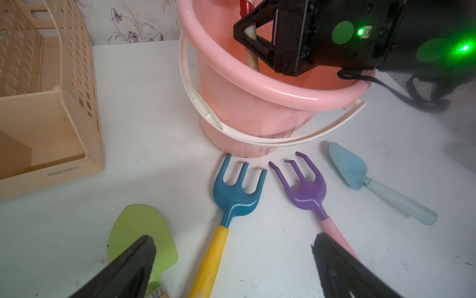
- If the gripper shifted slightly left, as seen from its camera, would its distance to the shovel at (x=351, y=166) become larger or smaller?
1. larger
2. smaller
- 1
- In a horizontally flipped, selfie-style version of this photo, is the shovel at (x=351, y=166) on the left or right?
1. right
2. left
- 2
